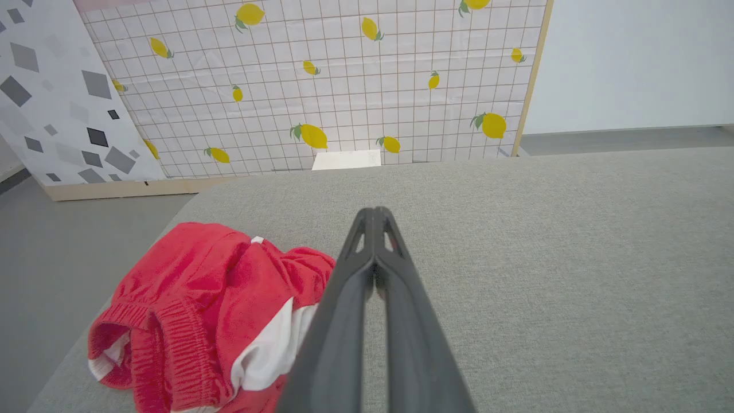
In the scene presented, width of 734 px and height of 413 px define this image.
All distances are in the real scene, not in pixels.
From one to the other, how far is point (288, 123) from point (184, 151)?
35.4 centimetres

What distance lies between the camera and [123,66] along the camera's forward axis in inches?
28.97

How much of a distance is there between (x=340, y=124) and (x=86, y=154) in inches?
32.69

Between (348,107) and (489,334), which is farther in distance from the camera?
(348,107)

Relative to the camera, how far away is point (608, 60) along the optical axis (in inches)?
33.46

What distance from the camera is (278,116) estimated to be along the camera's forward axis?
32.55 inches

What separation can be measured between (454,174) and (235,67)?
26.16 inches

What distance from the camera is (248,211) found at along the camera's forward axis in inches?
14.30

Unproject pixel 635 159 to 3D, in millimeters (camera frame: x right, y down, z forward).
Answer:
(386, -52, 391)

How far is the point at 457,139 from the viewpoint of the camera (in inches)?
33.92

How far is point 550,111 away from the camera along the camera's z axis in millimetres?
951

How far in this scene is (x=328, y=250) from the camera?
0.29 metres

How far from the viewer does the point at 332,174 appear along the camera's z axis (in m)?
0.42

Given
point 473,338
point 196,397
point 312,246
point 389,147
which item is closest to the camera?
point 196,397

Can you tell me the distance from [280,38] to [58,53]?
0.60m

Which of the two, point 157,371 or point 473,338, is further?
point 473,338

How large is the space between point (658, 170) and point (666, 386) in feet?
1.05

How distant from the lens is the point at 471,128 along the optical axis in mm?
838

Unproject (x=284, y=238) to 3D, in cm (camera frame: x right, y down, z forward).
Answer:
(-8.7, 4.6, 31.0)

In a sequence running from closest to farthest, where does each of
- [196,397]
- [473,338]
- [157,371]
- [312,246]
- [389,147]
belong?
[196,397] → [157,371] → [473,338] → [312,246] → [389,147]

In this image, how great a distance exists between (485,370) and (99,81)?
1.08 metres

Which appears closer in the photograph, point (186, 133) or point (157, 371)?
point (157, 371)

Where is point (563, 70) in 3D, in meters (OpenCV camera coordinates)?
(0.624, -0.396, 0.873)
